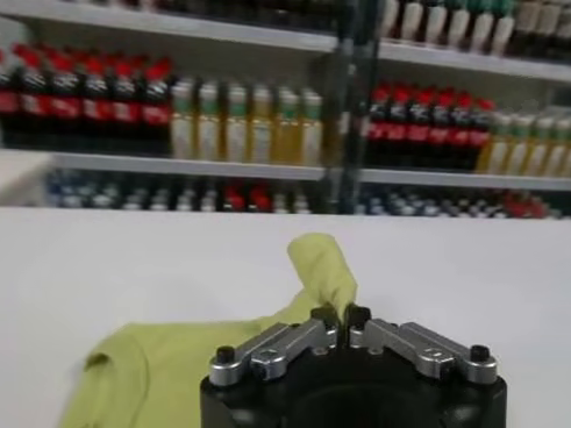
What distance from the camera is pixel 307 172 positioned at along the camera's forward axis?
1.113m

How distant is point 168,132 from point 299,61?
53.0 centimetres

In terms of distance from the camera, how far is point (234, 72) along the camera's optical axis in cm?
131.3

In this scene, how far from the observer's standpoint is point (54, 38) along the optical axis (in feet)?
4.024

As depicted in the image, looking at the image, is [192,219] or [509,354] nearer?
[509,354]

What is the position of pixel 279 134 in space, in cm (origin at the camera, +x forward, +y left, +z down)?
(110.2, 1.4, -22.6)

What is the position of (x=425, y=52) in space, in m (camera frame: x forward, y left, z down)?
(1.062, -0.397, -0.457)

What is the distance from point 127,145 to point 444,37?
93.9 cm

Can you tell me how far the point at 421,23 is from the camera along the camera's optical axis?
1.055 m

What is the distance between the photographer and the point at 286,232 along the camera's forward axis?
57.5cm

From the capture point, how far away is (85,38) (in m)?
1.233

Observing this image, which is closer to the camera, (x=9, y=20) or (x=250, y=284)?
(x=250, y=284)

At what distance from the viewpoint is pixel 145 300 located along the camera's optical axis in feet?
1.344

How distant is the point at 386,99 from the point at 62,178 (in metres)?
1.009

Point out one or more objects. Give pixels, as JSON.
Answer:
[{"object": "T-shirt", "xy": [322, 268]}]

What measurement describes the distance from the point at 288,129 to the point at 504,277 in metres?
0.739

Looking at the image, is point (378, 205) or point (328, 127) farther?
point (378, 205)

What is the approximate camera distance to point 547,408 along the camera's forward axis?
12.22 inches
